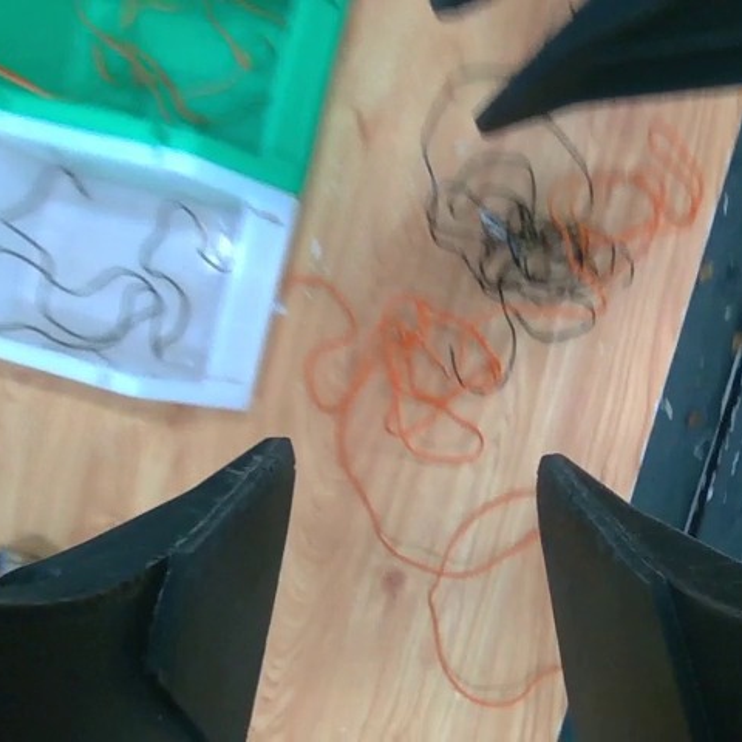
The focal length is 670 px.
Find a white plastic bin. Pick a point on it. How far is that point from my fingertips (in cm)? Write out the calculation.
Where the fingertips would meet: at (413, 461), depth ≈ 14.9 cm
White plastic bin: at (93, 251), depth ≈ 40.1 cm
Ahead = object depth - fingertip depth = 40.1 - 14.9 = 25.2 cm
Right of the fingertips ≈ -19.5 cm
Down from the fingertips ≈ -9.5 cm
Total distance = √(ahead² + right² + down²) = √(25.2² + (-19.5)² + (-9.5)²) = 33.2 cm
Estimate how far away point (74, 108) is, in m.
0.322
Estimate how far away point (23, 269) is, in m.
0.372
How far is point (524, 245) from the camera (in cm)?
37.7
